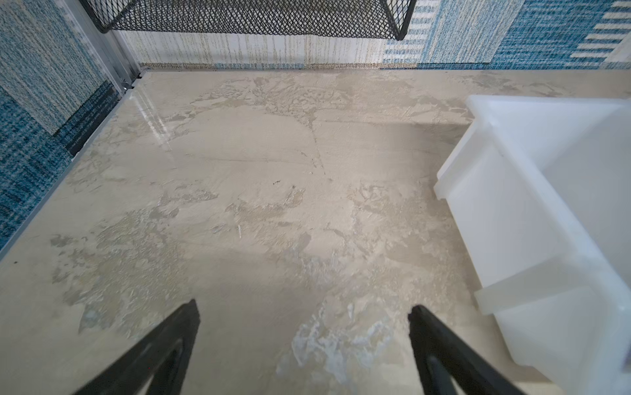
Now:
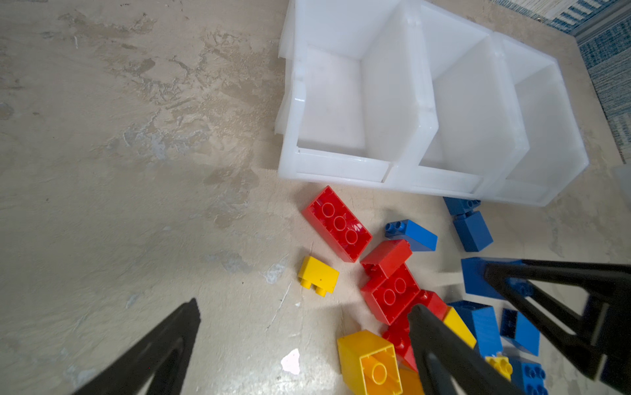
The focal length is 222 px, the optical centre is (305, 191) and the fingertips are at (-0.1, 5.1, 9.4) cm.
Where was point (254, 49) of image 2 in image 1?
[405, 195]
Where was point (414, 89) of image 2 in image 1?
out of view
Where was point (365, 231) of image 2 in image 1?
out of view
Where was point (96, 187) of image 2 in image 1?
out of view
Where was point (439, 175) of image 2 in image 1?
out of view
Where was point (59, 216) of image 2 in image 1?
out of view
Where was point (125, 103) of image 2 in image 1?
[289, 296]
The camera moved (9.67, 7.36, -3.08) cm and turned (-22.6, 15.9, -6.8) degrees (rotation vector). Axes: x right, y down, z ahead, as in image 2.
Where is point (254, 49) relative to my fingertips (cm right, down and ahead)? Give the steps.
In image 1: (405, 195)
Lens distortion: small
Corrected for the turn = (405, 195) rotated by (22.6, -15.9, 6.8) degrees = (345, 115)
Disparity in x = 345 - 254 = 91 px
Pixels from centre = 345 - 305 = 40 px
Depth = (focal length * move right - pixels from centre * move ahead) / disparity = (222 * 9.67 - 40 * (-3.08)) / 91 = (2146.74 - (-123.2)) / 91 = 2269.94 / 91 = 24.9 cm
Right of the camera ~ -5.7 cm
Down from the camera ~ -14.9 cm
Offset = (right, down, depth) - fingertips = (-5.7, -14.9, 24.9) - (-0.1, 5.1, 9.4) = (-5.6, -20.0, 15.5) cm
Is that point where the fingertips would close? no
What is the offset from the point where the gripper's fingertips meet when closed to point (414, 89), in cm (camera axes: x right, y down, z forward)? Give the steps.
In image 1: out of view, so can't triangulate
Depth ~ 19.7 cm
Right of the camera ~ 9.7 cm
Down from the camera ~ -8.5 cm
Offset = (right, down, depth) - fingertips = (9.7, -8.5, 19.7) - (-0.1, 5.1, 9.4) = (9.8, -13.6, 10.3) cm
Is that point where the fingertips would close? no
